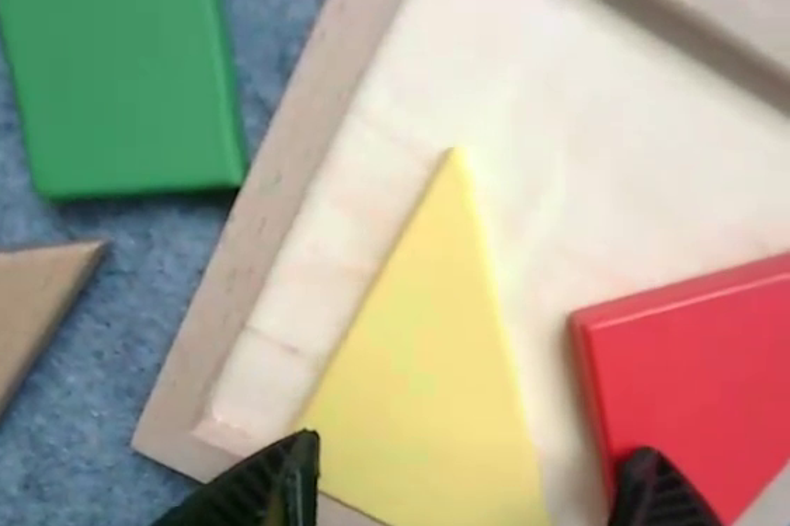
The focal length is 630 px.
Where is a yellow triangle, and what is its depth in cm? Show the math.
Pixel: (432, 399)
Opposite edges: (298, 424), (515, 376)
Size in pixels = √((515 - 298)² + (424 - 376)²) = 222 px
Real size ≈ 4.3 cm
Depth = focal length × real size / size in pixels = 630 × 4.3 / 222 = 12.2 cm
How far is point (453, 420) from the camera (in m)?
0.12
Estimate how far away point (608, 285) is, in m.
0.12
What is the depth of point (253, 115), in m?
0.11
